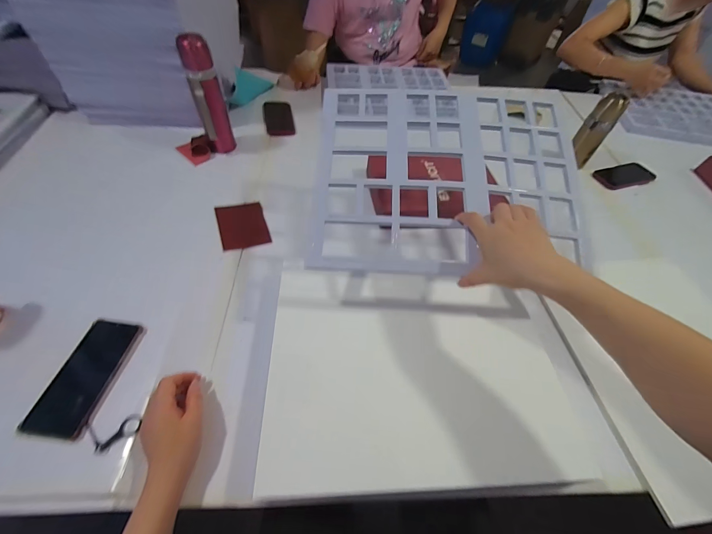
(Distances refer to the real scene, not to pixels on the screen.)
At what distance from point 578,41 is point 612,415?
1381 mm

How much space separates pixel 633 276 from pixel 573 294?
518mm

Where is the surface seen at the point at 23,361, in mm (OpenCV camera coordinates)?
(-700, 200, 640)

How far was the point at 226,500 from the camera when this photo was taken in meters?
0.38

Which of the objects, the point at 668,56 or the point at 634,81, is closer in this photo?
the point at 634,81

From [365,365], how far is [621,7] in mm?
1589

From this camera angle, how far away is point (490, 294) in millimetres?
539

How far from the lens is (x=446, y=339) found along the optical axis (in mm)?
481

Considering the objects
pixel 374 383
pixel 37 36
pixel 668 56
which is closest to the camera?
pixel 374 383

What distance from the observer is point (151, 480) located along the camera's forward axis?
0.35 meters

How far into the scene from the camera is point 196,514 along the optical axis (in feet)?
2.64

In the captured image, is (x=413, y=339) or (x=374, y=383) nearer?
(x=374, y=383)

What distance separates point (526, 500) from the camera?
100.9cm

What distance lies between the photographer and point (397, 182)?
18.60 inches

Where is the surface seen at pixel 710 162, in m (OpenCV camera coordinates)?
(1.043, -0.307, 0.891)

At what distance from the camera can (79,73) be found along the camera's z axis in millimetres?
824

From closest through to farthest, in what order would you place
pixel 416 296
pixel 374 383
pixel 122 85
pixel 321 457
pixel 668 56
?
pixel 321 457 < pixel 374 383 < pixel 416 296 < pixel 122 85 < pixel 668 56

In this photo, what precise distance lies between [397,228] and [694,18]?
1.73 meters

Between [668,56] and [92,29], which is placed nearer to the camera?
[92,29]

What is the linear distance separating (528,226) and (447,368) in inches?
8.99

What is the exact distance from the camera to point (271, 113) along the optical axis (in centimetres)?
94.5

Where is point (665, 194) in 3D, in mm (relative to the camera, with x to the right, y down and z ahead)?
(849, -199, 832)

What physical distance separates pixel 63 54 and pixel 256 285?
2.724 feet
